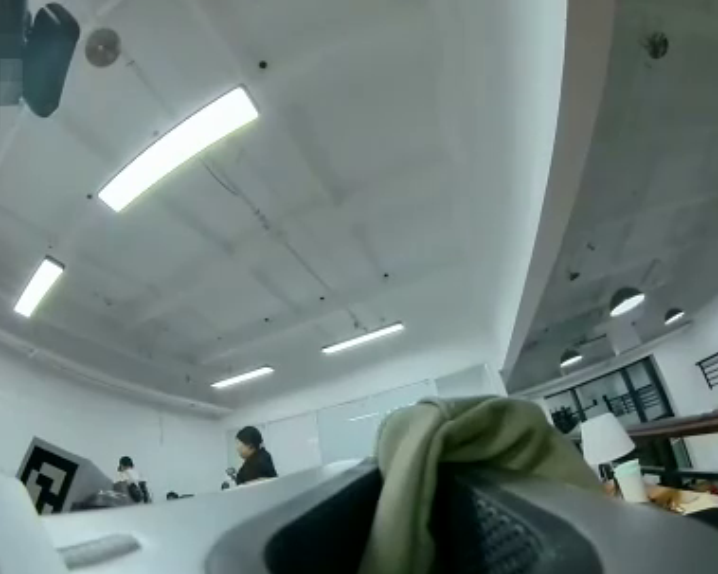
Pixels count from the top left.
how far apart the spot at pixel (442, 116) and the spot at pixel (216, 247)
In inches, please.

112.7 inches

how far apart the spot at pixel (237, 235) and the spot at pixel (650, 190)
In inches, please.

200.5 inches

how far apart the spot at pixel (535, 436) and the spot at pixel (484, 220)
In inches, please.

109.7 inches

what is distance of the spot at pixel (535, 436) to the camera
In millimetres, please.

84 millimetres

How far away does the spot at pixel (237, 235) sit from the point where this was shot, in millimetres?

3306 millimetres

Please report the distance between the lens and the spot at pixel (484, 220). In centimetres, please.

253.8 centimetres

